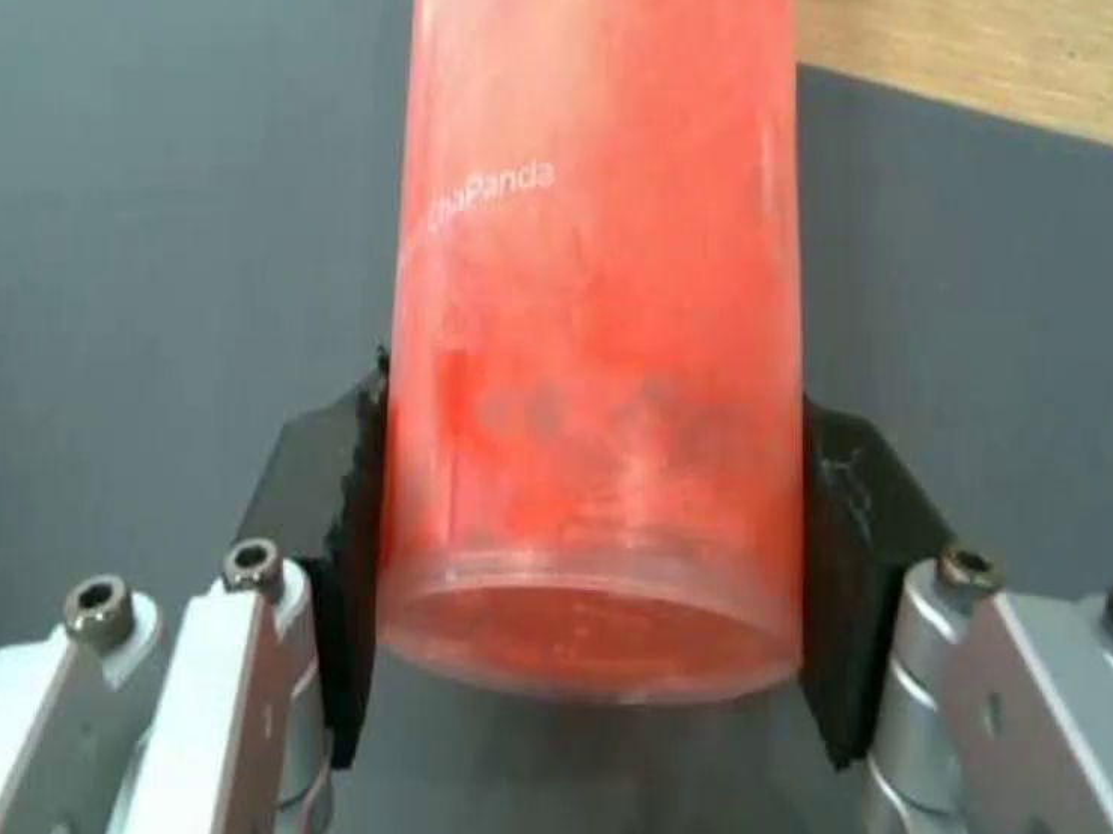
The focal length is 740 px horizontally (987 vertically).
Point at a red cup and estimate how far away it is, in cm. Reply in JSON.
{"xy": [592, 493], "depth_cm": 9.1}
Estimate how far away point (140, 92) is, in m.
0.203
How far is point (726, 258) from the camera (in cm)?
9.9
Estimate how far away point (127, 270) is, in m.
0.182
